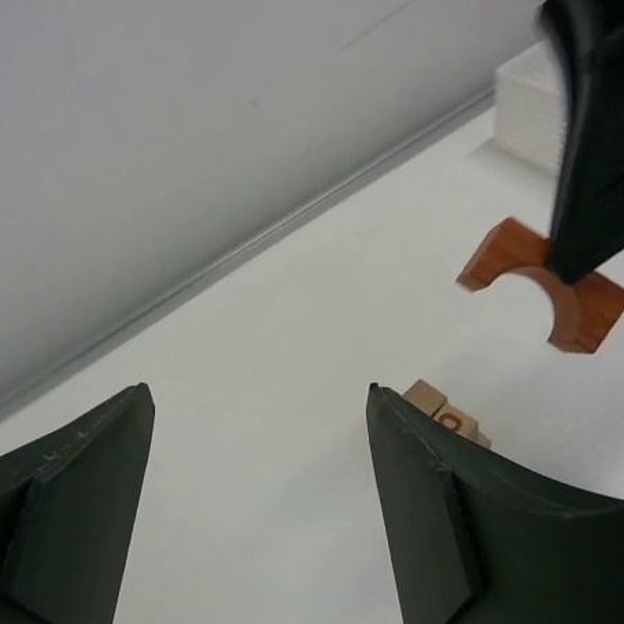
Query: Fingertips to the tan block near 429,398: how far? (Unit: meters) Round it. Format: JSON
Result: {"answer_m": 0.32}
